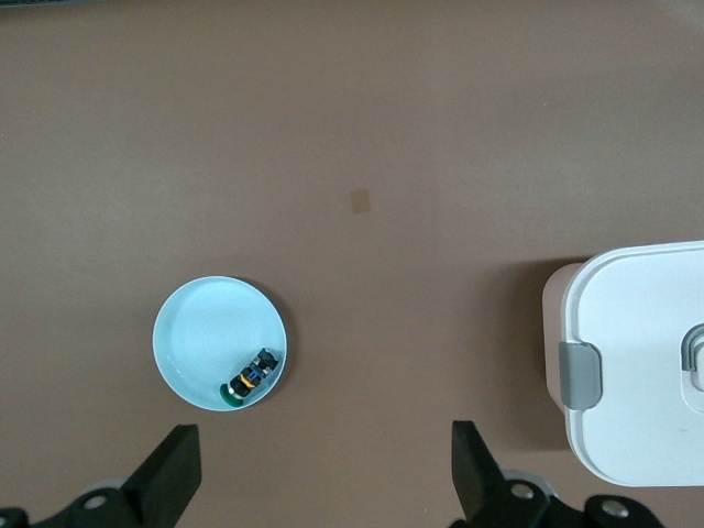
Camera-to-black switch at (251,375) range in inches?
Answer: 21.7 inches
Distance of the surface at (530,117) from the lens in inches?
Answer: 21.5 inches
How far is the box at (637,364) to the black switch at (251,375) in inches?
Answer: 17.0 inches
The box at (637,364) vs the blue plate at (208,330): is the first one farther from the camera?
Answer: no
